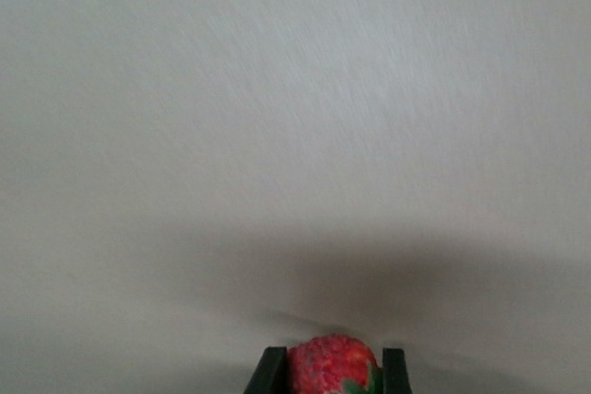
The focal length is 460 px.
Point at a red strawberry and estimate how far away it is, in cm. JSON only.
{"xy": [336, 375], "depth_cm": 13.6}
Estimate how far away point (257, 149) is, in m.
0.17
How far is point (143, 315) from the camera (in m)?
0.17
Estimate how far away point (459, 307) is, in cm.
16.9
